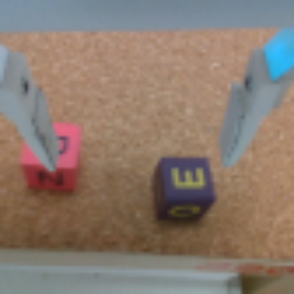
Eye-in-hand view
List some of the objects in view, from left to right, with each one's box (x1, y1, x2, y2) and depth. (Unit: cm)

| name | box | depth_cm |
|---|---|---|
| pink letter cube | [21, 122, 80, 189] | 24.6 |
| purple letter cube | [154, 158, 217, 220] | 24.2 |

